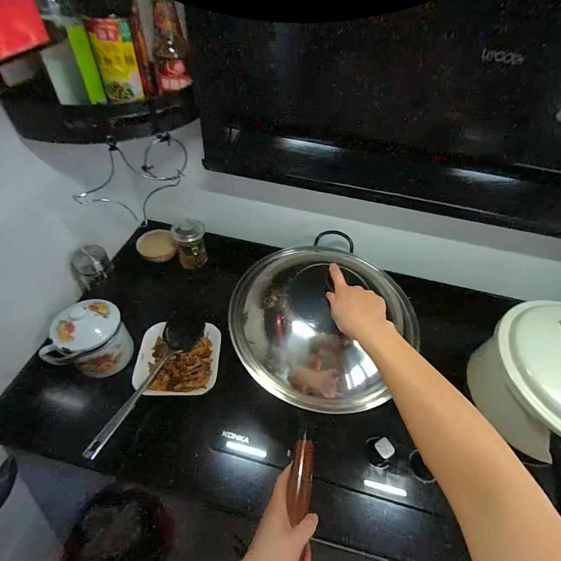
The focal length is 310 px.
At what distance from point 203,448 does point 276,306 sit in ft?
1.077

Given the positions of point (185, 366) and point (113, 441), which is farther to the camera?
point (185, 366)

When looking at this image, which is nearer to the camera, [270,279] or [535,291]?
[270,279]

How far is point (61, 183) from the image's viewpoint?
65.6 cm

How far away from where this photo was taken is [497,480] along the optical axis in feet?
0.893

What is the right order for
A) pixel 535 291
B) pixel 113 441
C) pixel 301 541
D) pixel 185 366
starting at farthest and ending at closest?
pixel 535 291 > pixel 185 366 > pixel 113 441 > pixel 301 541

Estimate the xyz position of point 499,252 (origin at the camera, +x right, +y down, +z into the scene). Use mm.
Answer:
(666, -85, 956)

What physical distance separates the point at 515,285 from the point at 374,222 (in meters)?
0.459

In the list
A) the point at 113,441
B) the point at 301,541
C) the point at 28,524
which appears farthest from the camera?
the point at 113,441

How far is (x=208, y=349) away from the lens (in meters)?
0.739

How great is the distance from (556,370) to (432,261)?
580 millimetres

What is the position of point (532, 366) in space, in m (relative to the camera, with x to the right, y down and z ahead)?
(0.441, 0.151, 0.550)

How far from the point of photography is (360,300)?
0.479 metres

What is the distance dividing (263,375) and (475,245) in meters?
0.824

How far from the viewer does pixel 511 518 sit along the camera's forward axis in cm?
25.6

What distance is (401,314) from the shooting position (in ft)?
2.062

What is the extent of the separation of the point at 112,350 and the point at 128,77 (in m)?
0.511

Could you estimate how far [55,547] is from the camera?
0.494m

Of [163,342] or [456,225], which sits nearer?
[163,342]

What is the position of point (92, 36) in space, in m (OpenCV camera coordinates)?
(-0.277, -0.358, 0.461)

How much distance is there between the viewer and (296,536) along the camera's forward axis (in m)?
0.386

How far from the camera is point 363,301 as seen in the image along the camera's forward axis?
479 mm

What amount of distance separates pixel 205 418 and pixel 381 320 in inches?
17.16
